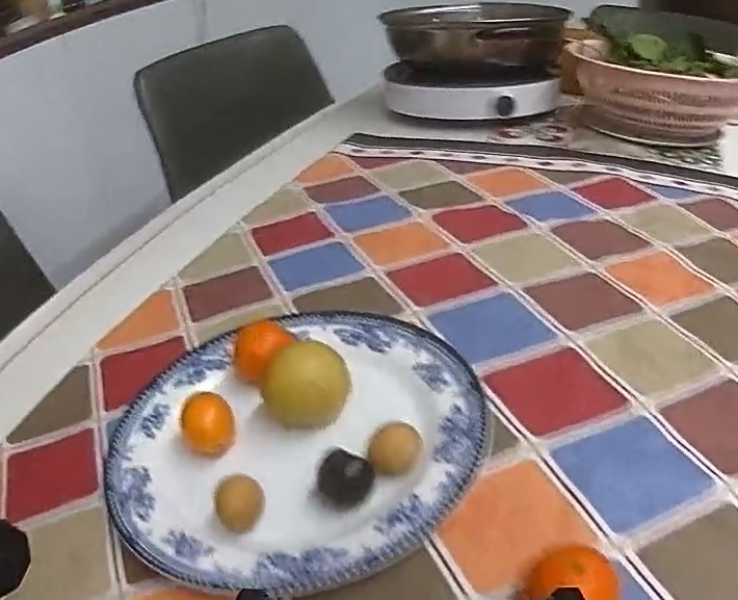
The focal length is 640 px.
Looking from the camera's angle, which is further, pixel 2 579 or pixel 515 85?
pixel 515 85

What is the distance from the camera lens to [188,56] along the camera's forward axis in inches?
37.49

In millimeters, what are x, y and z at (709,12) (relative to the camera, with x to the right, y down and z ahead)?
(1158, -1089, 1896)

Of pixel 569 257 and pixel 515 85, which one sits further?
pixel 515 85

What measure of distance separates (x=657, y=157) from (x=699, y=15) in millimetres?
1709

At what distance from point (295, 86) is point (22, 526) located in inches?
35.82

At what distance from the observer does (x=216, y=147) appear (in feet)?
3.163

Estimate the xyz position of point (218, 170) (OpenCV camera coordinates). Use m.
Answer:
(-0.230, -0.206, 0.963)

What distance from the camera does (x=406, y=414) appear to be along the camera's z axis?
354mm

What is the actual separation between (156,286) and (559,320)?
1.106ft

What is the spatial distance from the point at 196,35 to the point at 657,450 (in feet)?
4.438

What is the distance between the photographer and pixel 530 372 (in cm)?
38.1

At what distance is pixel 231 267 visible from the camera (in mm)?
550

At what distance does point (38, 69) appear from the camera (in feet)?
3.274

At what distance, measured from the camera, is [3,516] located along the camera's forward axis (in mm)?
330

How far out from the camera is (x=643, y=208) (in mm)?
573

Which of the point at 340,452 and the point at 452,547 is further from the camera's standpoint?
the point at 340,452
